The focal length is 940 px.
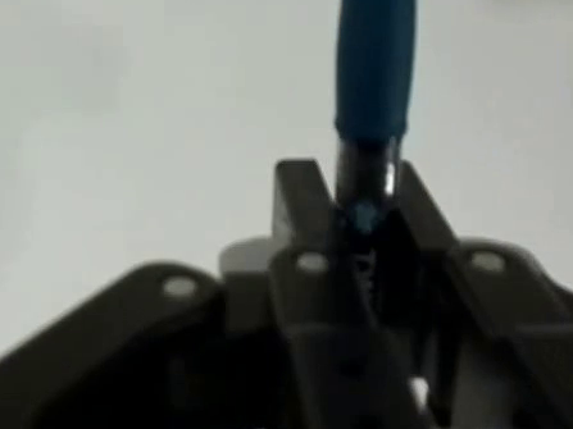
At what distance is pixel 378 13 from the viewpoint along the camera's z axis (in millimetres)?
141

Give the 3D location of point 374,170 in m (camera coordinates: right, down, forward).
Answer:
(0.014, -0.007, 0.153)

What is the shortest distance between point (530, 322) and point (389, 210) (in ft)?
0.14

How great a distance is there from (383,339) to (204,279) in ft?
0.09

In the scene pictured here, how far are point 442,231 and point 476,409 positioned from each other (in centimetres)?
3.1

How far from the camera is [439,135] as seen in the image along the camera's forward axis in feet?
0.80

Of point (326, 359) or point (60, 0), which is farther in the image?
point (60, 0)

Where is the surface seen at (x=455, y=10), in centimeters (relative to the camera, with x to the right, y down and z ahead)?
(4.0, -4.9, 22.8)

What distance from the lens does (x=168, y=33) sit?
22.1 cm

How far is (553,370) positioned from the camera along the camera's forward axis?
103 millimetres

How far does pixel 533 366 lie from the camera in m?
0.10

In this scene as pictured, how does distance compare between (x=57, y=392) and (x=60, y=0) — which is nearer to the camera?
(x=57, y=392)

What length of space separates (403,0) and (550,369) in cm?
6.1

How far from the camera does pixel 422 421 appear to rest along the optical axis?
0.09m

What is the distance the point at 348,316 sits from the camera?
0.376 feet

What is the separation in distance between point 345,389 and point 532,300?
0.04 m

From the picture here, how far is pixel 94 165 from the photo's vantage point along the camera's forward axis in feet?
0.77

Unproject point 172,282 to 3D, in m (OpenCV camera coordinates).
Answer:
(-0.015, 0.009, 0.121)

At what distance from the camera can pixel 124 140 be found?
234mm

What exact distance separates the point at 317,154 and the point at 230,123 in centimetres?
2.4
